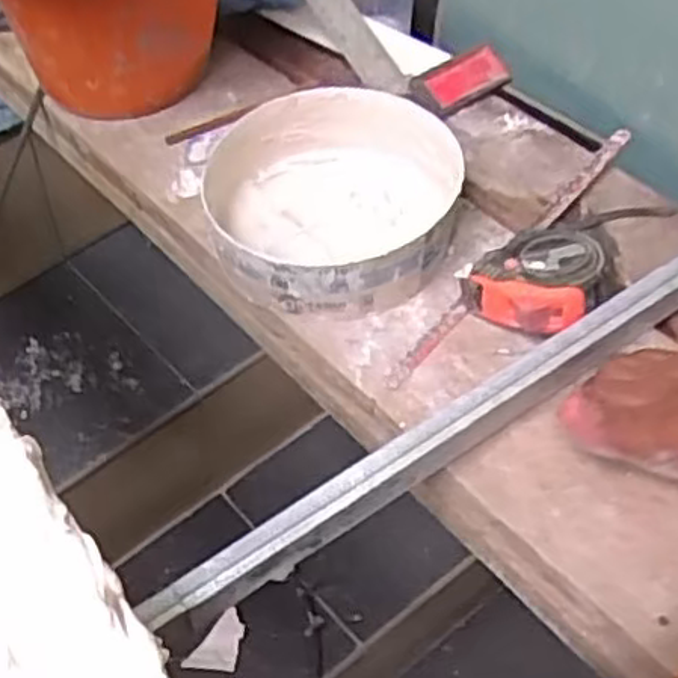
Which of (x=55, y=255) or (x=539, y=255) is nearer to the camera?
(x=539, y=255)

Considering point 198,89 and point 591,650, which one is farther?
point 198,89

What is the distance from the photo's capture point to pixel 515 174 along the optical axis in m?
0.782

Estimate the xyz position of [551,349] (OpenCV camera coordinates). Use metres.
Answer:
(0.128, 0.009, 0.592)

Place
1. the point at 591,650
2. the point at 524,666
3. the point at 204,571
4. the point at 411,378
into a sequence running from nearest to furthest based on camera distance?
the point at 204,571 < the point at 591,650 < the point at 411,378 < the point at 524,666

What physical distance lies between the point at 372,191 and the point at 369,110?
6.0 centimetres

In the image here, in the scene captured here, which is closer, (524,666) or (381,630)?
(381,630)

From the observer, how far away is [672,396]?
554mm

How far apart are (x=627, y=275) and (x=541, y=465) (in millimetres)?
205

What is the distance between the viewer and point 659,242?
0.743 metres

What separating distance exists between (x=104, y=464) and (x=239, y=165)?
0.359 m

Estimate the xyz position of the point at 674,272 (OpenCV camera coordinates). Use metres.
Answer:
(0.213, -0.040, 0.638)

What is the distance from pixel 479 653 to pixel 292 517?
816 mm

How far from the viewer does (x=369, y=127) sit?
2.434ft

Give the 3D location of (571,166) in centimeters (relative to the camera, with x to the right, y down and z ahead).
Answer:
(18.2, -13.5, 78.7)

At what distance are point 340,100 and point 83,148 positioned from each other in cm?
23.8

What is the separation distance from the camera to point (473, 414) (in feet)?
1.840

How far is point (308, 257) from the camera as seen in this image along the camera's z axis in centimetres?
70.1

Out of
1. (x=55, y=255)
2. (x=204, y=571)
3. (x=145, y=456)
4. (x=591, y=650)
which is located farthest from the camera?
(x=55, y=255)

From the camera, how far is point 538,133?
815mm

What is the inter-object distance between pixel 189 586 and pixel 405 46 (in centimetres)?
56.0

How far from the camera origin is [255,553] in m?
0.493

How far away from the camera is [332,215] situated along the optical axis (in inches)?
28.89
